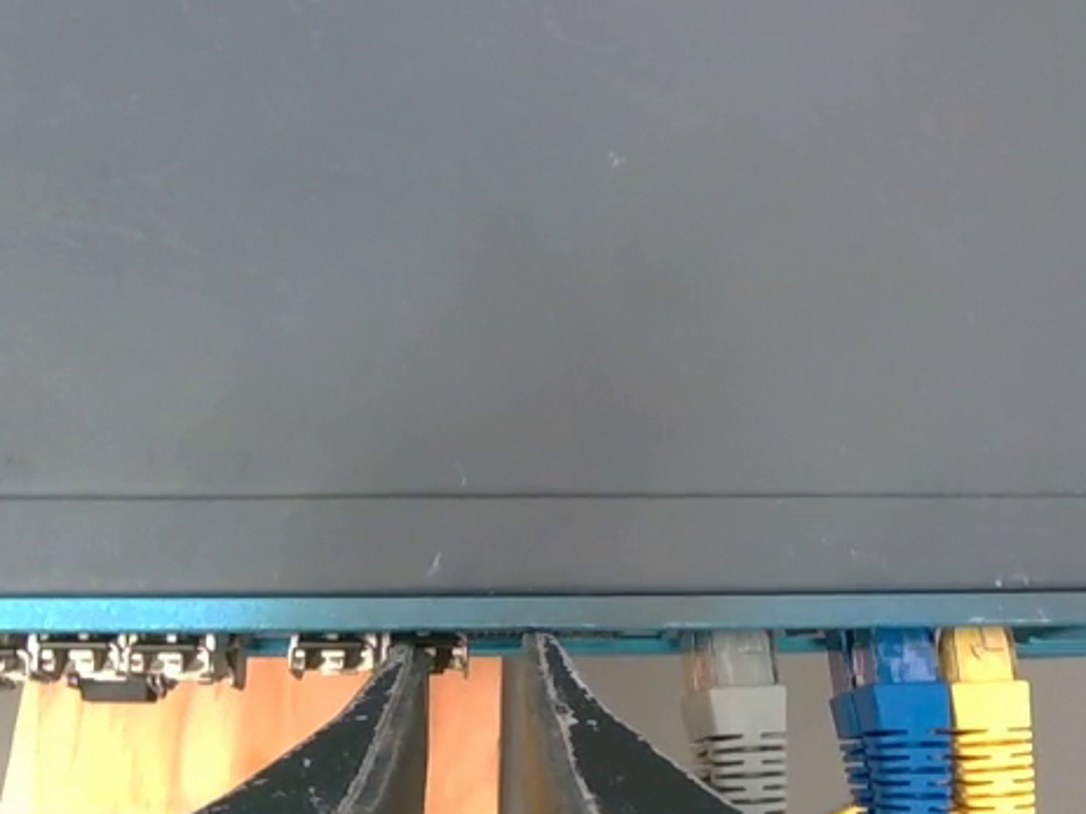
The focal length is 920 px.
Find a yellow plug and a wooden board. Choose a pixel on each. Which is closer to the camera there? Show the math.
Yellow plug: at (991, 700), depth ≈ 15.2 cm
Wooden board: at (139, 765), depth ≈ 41.1 cm
Compare the depths: 15.2 < 41.1
Answer: yellow plug
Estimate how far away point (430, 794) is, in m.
0.407
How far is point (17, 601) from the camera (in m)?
0.140
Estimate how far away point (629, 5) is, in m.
0.175
